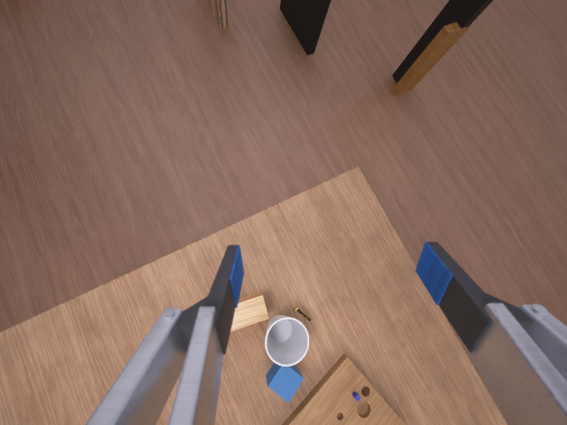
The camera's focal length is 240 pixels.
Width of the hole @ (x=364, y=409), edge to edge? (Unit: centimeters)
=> 2.8
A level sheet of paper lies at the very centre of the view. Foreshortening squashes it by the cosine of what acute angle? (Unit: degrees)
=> 16
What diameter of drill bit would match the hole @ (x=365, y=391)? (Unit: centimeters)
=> 1.8
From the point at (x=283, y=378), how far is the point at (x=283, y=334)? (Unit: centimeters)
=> 7.8
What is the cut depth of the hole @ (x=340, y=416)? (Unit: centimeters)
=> 1.0
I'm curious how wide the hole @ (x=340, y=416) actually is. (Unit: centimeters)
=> 1.3
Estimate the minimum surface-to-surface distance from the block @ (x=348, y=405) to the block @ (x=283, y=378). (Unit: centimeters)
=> 4.0
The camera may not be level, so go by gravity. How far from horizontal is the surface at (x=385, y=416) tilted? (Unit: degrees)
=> 0
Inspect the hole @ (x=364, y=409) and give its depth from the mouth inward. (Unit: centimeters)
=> 1.0
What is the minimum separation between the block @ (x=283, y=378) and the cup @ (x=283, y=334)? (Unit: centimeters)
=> 1.3
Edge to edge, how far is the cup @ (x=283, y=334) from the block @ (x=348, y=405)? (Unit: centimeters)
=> 10.0
